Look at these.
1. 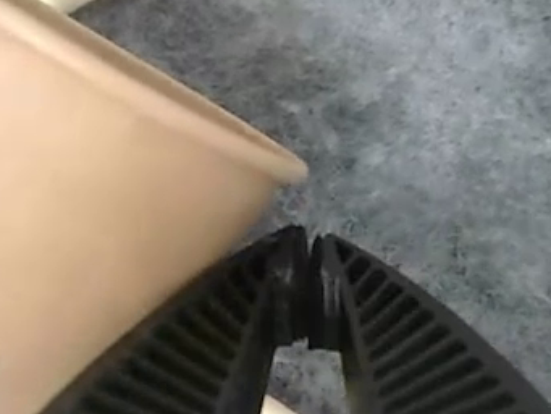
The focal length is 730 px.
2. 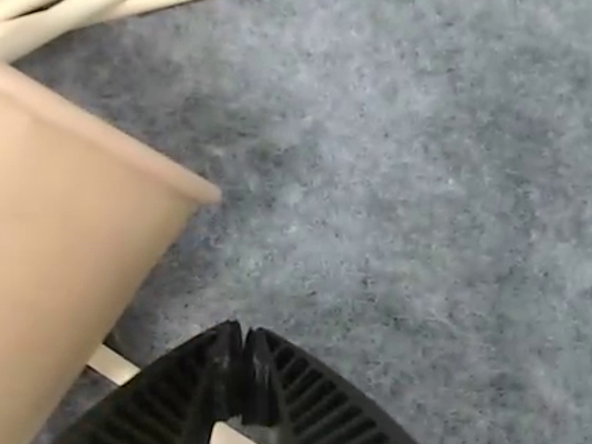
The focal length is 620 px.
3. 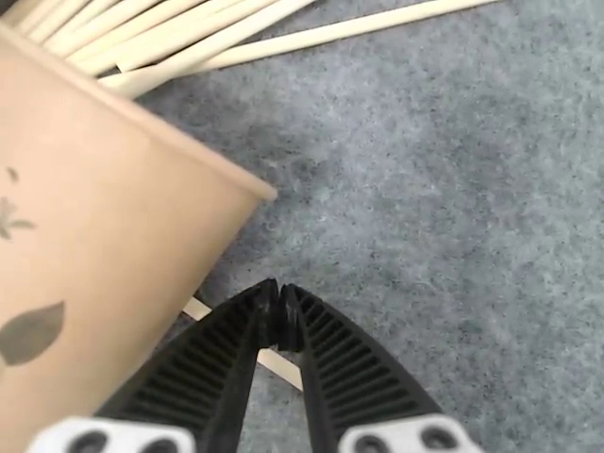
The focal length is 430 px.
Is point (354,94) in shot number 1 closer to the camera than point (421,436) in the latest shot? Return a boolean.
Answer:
False
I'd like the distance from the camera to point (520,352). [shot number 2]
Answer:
16.1 cm
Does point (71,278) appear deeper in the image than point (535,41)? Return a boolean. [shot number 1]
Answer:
False
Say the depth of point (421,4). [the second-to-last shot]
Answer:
17.2 cm
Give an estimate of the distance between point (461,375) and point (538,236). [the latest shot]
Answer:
6.1 cm
